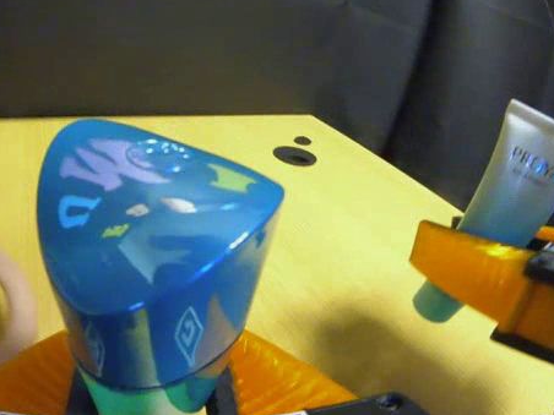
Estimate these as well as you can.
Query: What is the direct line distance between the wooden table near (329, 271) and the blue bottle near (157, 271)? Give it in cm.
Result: 27.0
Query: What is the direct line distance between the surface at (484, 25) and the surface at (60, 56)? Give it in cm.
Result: 67.6
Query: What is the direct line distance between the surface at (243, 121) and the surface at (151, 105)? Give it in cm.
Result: 13.6
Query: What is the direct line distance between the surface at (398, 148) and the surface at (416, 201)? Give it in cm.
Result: 35.2
